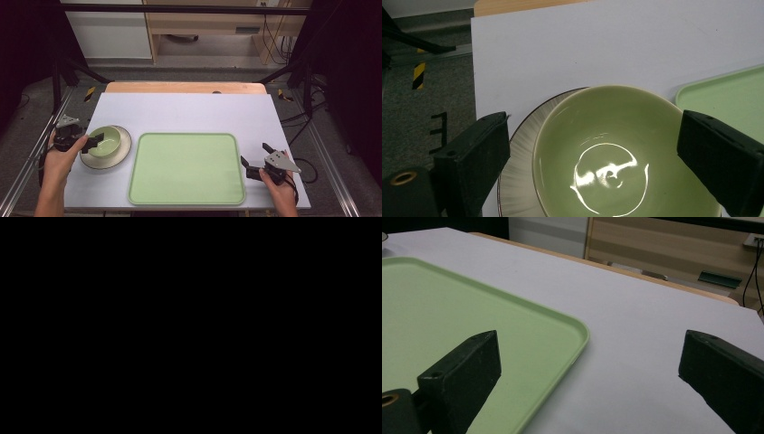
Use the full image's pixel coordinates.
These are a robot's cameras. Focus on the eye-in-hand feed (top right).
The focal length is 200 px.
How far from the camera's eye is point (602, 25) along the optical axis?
12.65 inches

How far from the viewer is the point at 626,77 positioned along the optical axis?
0.863ft

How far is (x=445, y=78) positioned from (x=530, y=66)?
105.6 cm

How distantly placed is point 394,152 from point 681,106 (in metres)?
1.142

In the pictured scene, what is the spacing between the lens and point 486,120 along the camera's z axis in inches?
3.30

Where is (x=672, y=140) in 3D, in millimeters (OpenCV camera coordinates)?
(83, 27, 162)

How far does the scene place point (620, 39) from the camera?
0.305m

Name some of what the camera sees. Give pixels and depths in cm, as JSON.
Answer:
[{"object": "pale green bowl", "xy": [616, 158], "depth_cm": 19.3}]

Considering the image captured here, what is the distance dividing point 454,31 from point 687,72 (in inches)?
53.82

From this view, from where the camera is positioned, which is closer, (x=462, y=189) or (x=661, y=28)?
(x=462, y=189)

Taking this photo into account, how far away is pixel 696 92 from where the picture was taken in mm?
251

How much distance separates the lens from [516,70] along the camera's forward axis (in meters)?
0.262

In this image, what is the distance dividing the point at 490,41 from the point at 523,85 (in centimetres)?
10.3

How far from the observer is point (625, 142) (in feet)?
0.635

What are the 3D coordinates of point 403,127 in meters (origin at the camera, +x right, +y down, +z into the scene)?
(-0.819, 0.088, 0.934)

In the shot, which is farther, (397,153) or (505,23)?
(397,153)

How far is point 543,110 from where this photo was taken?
20.0 centimetres

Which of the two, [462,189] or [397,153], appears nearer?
[462,189]
